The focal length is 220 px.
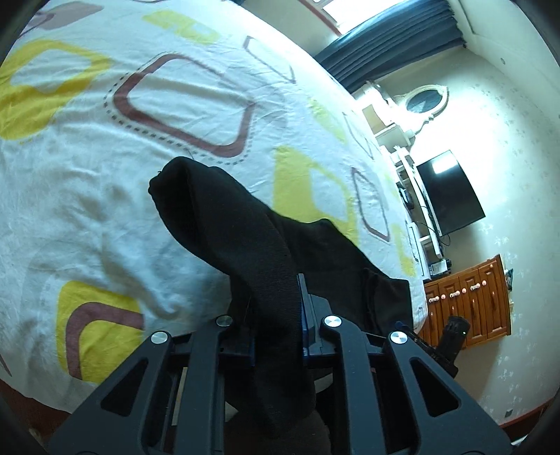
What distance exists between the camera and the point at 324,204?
40.3cm

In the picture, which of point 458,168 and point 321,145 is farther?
point 458,168

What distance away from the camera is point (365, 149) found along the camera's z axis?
2.986ft

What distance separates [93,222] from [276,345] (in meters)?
0.173

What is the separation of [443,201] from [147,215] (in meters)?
2.240

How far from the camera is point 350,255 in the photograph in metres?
0.367

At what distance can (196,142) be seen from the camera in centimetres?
24.2

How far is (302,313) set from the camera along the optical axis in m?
0.085

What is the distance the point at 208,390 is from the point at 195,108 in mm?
321

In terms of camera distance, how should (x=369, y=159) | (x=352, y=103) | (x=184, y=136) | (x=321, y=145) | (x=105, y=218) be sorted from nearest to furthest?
(x=105, y=218) < (x=184, y=136) < (x=321, y=145) < (x=369, y=159) < (x=352, y=103)

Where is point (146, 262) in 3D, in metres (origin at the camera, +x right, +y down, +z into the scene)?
(-0.114, 0.030, 0.159)

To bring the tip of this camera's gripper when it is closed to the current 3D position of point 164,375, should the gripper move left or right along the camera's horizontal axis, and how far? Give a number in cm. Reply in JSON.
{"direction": "left", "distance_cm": 3.6}

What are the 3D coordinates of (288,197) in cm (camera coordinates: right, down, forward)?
(1.3, -4.5, 33.0)

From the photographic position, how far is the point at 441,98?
1.910 m

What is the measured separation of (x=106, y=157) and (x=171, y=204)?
0.125m

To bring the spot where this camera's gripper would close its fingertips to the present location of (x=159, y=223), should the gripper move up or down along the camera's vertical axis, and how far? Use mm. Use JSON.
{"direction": "up", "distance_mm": 38}

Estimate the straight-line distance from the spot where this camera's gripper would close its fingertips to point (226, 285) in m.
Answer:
0.095

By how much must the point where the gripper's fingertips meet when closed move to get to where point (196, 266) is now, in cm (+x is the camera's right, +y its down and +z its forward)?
(-7.8, 0.3, 6.1)

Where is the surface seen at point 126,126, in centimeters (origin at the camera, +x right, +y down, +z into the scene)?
(-17.1, -11.2, 17.7)

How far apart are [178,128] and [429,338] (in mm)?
1985

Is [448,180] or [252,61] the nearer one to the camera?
[252,61]

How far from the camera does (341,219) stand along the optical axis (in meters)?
0.433

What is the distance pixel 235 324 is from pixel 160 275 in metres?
0.122

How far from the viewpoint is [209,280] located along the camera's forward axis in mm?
195

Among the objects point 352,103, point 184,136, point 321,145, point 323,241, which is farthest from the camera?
point 352,103

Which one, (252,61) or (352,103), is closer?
(252,61)

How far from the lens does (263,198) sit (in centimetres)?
29.1
